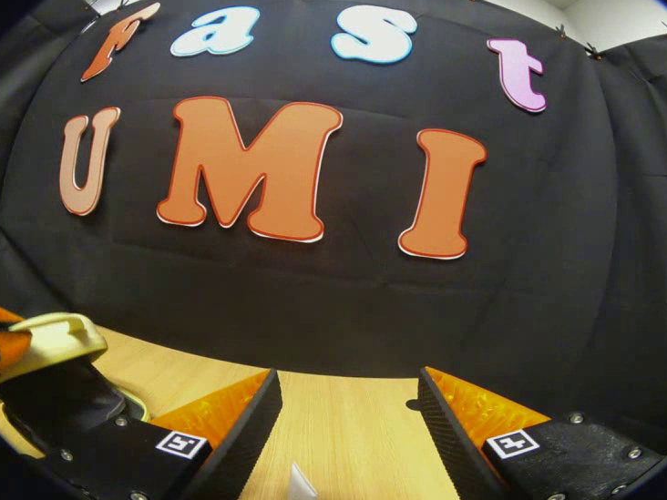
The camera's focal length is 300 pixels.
**Question:** From the camera, how far is the point at 180,365?
**Answer:** Estimated at 0.591 m.

**Question:** is the point at 554,280 more distant from the lens than the point at 356,444
**Answer:** Yes.

**Question:** Camera-to-point at 120,137 range?
**Answer:** Roughly 0.502 m.

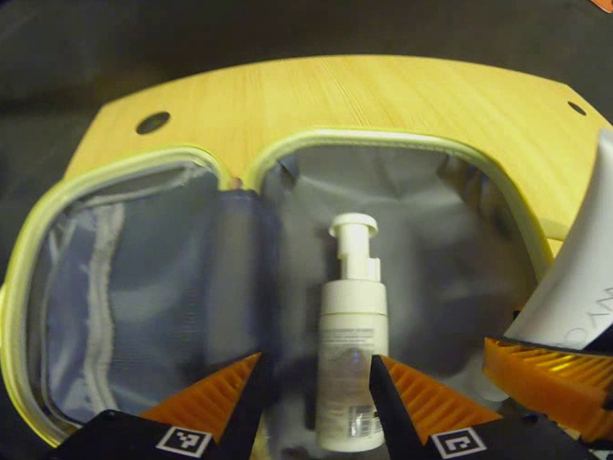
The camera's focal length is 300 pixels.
**Question:** From the camera, how far is the point at 193,253?
**Answer:** Estimated at 0.222 m.

**Question:** is the point at 300,154 more distant from the lens than the point at 375,22
**Answer:** No.

**Question:** Camera-to-point at 491,163 range?
**Answer:** Roughly 0.211 m.

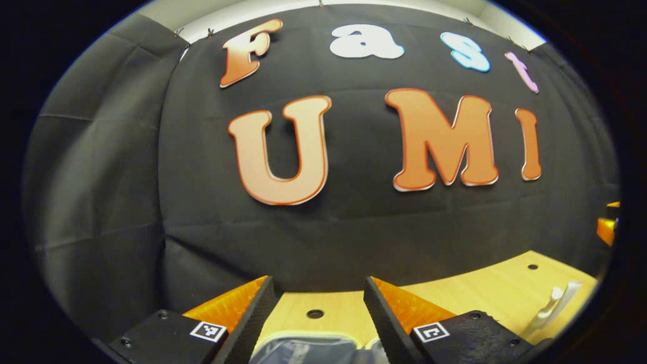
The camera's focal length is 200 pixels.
**Question:** From the camera, how far is the point at 352,302?
**Answer:** Estimated at 0.507 m.

**Question:** Camera-to-point at 429,278 range?
**Answer:** Roughly 0.517 m.

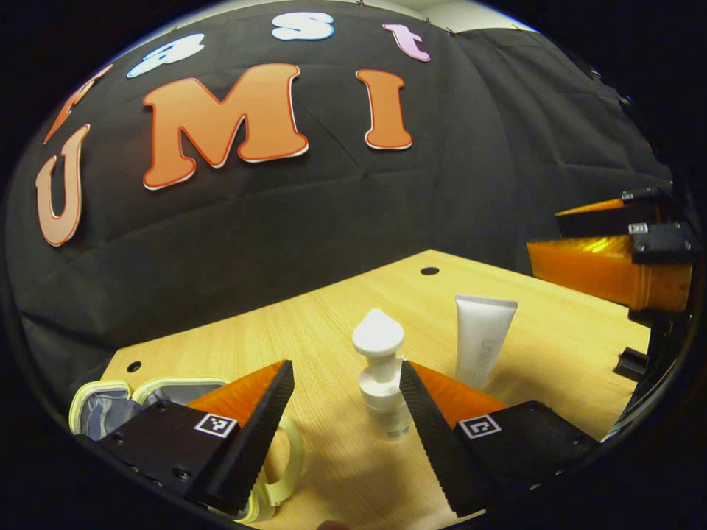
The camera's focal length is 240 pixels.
**Question:** From the camera, how far is the point at 380,285?
**Answer:** Estimated at 0.584 m.

**Question:** Camera-to-point at 491,197 range?
**Answer:** Roughly 0.725 m.

